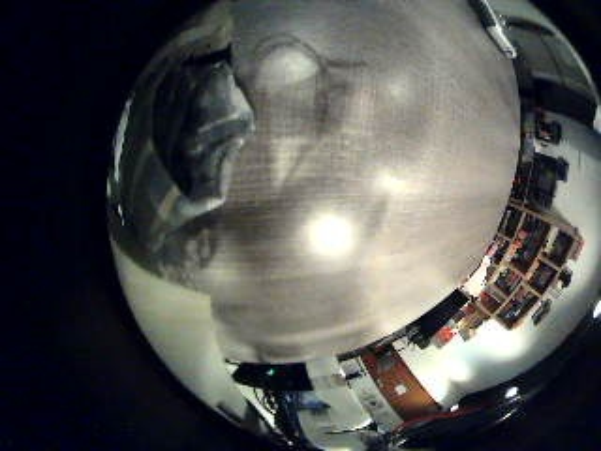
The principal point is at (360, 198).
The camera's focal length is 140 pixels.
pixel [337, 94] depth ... 2.7 inches
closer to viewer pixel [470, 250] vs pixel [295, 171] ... pixel [295, 171]
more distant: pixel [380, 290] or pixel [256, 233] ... pixel [380, 290]
